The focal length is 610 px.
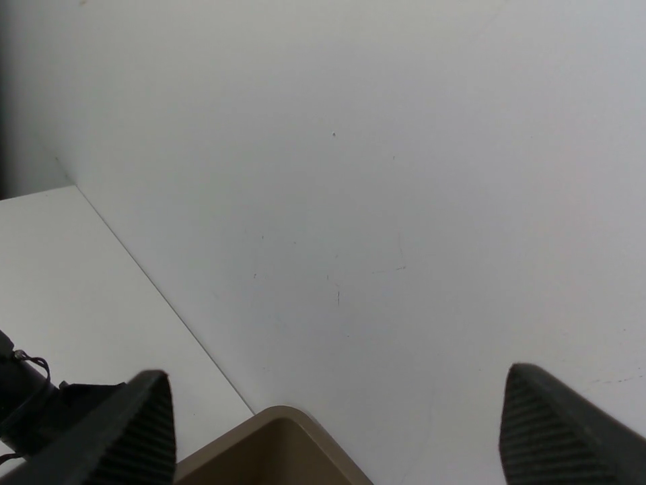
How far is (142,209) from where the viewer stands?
0.766 meters

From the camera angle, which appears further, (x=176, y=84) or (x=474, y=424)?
(x=176, y=84)

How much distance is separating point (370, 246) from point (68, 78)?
1.813 feet

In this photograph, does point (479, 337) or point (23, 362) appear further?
point (23, 362)

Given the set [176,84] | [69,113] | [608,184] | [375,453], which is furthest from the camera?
[69,113]

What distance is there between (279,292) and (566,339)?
11.45 inches

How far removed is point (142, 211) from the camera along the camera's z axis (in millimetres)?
772

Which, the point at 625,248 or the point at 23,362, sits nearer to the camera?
the point at 625,248

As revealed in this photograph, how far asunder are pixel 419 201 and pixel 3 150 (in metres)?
0.948

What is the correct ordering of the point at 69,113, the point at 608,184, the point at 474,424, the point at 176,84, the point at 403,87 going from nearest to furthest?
the point at 608,184
the point at 403,87
the point at 474,424
the point at 176,84
the point at 69,113

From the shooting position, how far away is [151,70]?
0.663m

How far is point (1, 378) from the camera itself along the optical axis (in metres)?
0.459

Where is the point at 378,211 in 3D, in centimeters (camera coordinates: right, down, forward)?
(4.3, -2.4, 47.3)

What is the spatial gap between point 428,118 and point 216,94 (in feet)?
0.821

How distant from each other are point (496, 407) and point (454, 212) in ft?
0.477

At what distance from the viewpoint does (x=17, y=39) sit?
3.019 ft

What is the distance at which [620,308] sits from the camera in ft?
1.160

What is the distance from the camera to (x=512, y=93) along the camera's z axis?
36.8 centimetres

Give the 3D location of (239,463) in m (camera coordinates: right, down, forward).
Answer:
(-0.082, 0.215, 0.592)

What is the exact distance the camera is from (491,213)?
1.312ft

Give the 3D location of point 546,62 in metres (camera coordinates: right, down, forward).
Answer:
(0.126, -0.102, 0.349)

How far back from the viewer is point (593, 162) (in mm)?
343

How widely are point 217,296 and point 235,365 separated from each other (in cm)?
8.4
